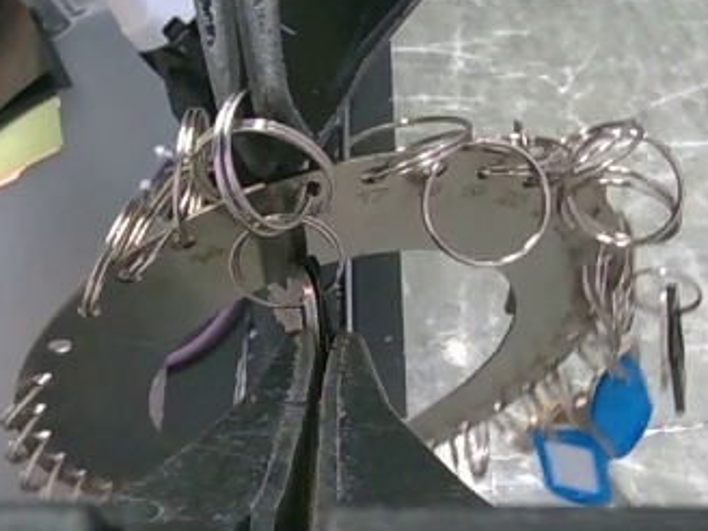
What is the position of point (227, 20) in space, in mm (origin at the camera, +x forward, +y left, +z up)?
(132, 20, 38)

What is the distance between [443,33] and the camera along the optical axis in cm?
63.5

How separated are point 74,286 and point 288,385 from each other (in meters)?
0.543

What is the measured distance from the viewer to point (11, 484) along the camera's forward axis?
0.545 meters

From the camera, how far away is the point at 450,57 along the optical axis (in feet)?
2.028

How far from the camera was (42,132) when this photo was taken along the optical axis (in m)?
0.738

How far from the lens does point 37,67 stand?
764 mm

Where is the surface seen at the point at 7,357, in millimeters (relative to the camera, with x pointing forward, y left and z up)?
(608, 249, -66)

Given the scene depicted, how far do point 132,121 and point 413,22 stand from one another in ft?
0.806

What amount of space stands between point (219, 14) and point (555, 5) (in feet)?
1.725

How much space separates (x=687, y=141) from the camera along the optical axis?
0.506 metres

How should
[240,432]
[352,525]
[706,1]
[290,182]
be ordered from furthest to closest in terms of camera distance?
[706,1]
[290,182]
[240,432]
[352,525]

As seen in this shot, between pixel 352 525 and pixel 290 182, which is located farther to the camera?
pixel 290 182

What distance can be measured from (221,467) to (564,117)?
500 millimetres

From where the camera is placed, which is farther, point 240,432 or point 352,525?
point 240,432

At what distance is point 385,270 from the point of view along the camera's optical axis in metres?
0.535

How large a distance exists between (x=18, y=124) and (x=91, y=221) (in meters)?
0.173

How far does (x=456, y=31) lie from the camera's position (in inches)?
24.85

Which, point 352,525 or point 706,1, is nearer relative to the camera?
point 352,525

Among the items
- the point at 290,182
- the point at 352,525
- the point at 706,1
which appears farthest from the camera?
the point at 706,1

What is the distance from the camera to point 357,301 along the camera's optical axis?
0.531 metres

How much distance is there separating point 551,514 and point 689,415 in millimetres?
421

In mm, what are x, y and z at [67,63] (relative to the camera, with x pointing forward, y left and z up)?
(788, 268, 189)
